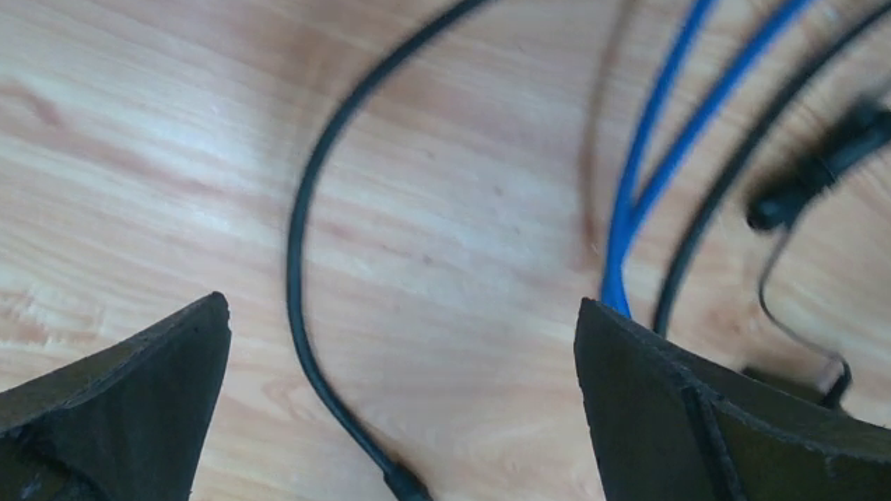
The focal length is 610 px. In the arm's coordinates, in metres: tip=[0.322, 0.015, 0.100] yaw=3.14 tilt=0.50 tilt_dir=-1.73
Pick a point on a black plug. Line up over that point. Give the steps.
Black plug: pixel (866, 132)
Where the gripper would land: (380, 192)
Error right in the image ~ 0.183 m
Error up in the image ~ 0.027 m
Image right, in the arm's axes = (cos(yaw), sin(yaw)) = (cos(3.14), sin(3.14)) = (-1.000, 0.002)
Image up, in the arm's axes = (-sin(yaw), cos(yaw)) = (-0.002, -1.000)
Move = error right * image right + error up * image up = 0.183 * (-1.000, 0.002) + 0.027 * (-0.002, -1.000) = (-0.183, -0.027) m
Target = tip + move = (0.322, 0.015) + (-0.183, -0.027) = (0.139, -0.012) m
Distance to move = sqrt((-0.183)**2 + (-0.027)**2) = 0.185 m
Lined up before moving (within 0.02 m)? 0.185 >= 0.02, so no
